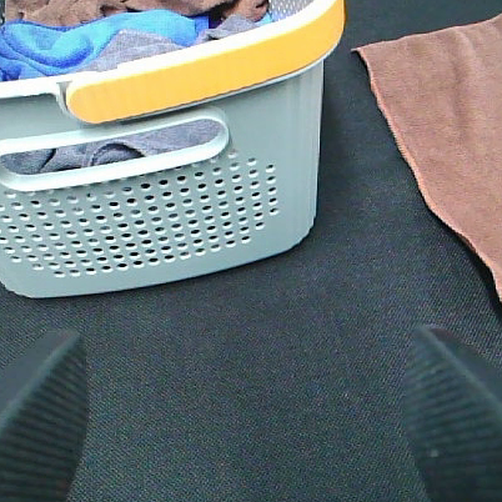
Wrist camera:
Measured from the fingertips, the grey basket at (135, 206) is 24.4 centimeters away.
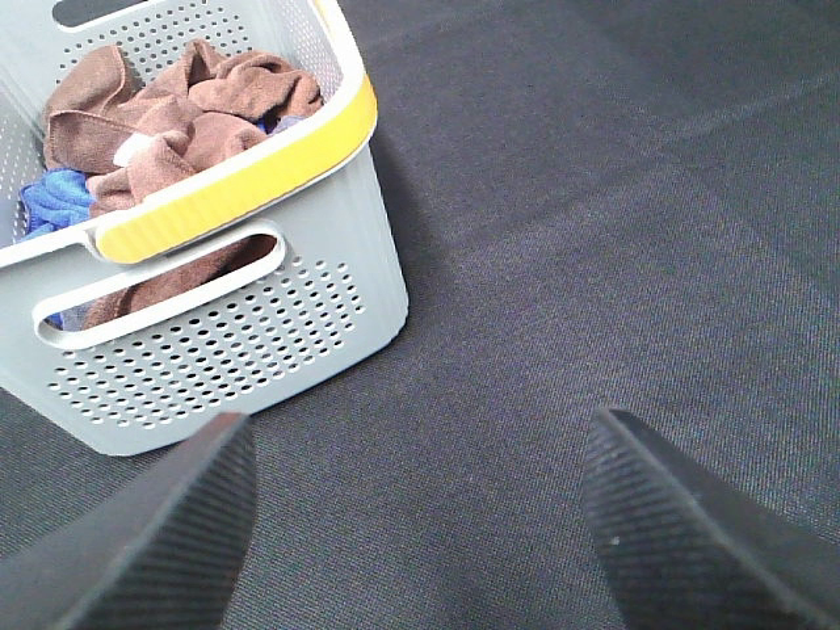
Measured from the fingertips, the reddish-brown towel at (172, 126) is 43.9 centimeters away.
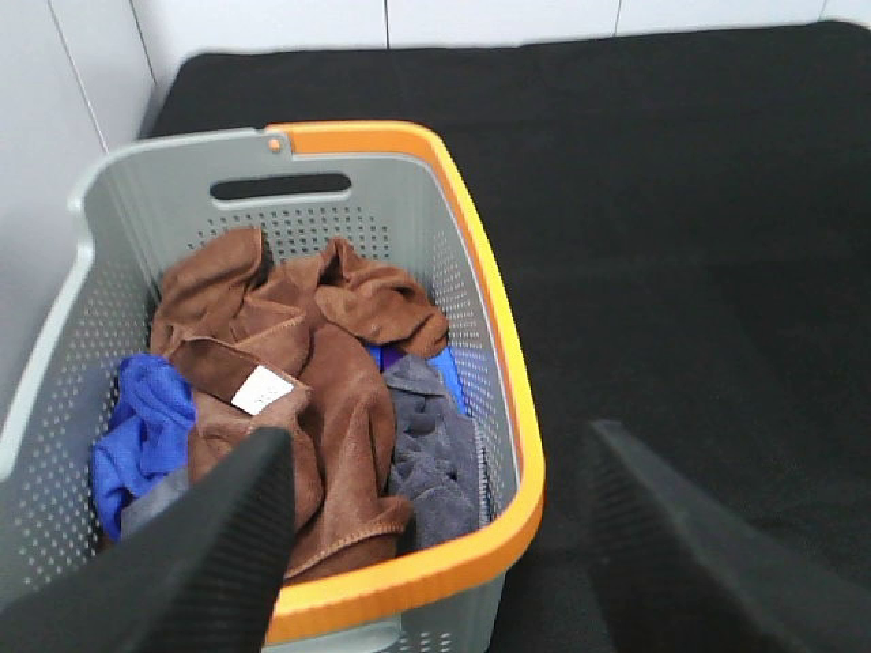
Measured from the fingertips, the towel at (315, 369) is 37.2 centimeters away.
